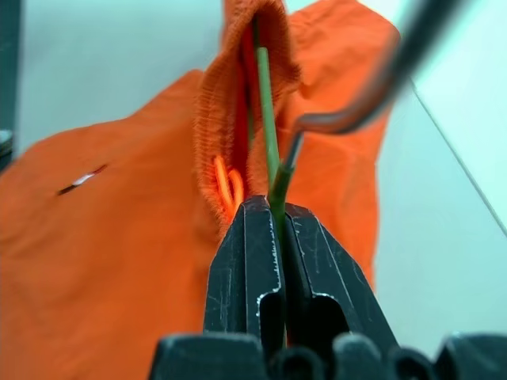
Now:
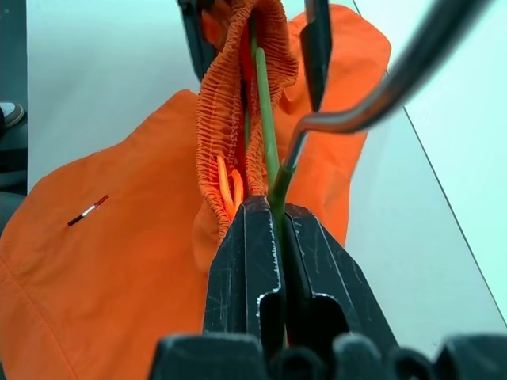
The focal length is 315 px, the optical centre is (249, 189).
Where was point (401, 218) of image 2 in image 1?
[425, 204]
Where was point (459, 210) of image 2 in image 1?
[487, 196]
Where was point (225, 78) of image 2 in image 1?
moved
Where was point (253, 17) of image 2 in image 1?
moved
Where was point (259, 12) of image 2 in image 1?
moved
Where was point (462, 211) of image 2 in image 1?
[490, 198]
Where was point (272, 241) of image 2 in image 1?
on the gripper
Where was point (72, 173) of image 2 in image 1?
[70, 142]
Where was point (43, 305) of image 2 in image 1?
[24, 280]
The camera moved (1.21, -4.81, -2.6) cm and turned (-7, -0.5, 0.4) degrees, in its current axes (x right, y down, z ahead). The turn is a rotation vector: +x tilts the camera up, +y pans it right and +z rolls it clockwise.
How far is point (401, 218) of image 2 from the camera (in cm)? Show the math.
In image 1: (425, 204)
Lens distortion: small
Corrected for the turn = (425, 204) rotated by (7, 0.5, -0.4) degrees = (429, 164)
Shift in y = 164 - 218 = -54 px
Pixels from centre = 164 - 189 = -25 px
Depth = (focal length · move down - pixels from centre · move ahead) / shift = (315 · (-4.81) - (-25) · (-2.6)) / (-54) = (-1515.15 - 65) / (-54) = -1580.15 / (-54) = 29.3 cm
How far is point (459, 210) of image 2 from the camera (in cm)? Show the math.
In image 1: (487, 196)
Lens distortion: small
Corrected for the turn = (487, 196) rotated by (7, 0.5, -0.4) degrees = (492, 156)
Shift in y = 156 - 210 = -54 px
Pixels from centre = 156 - 189 = -33 px
Depth = (focal length · move down - pixels from centre · move ahead) / shift = (315 · (-4.81) - (-33) · (-2.6)) / (-54) = (-1515.15 - 85.8) / (-54) = -1600.95 / (-54) = 29.6 cm
